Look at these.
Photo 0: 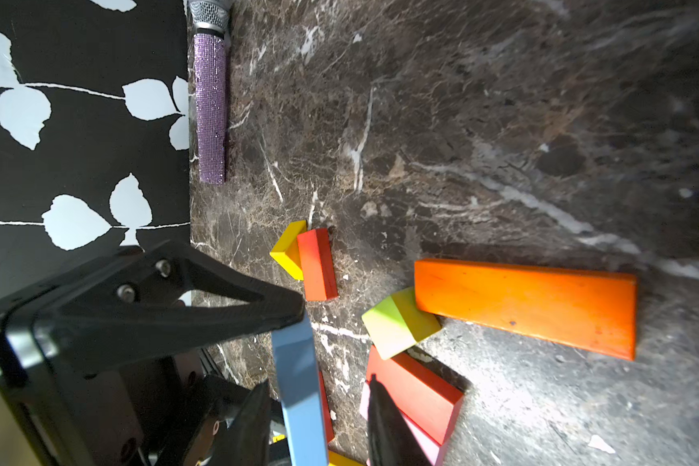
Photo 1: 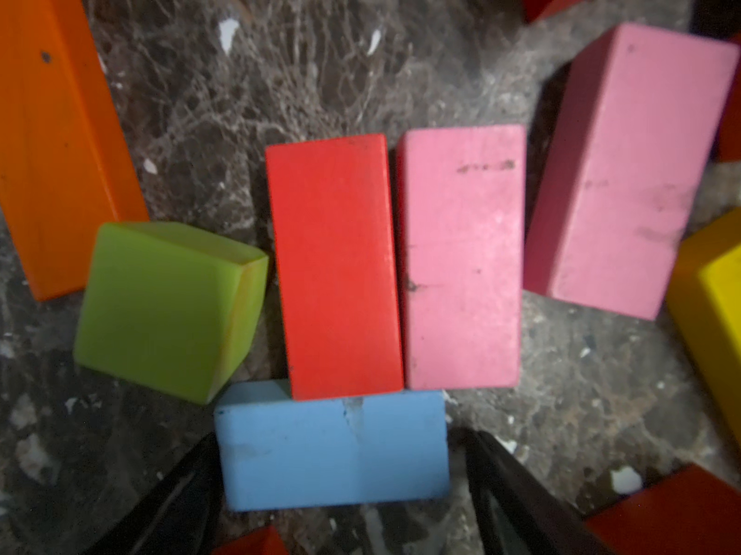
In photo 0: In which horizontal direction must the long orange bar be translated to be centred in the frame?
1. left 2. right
1
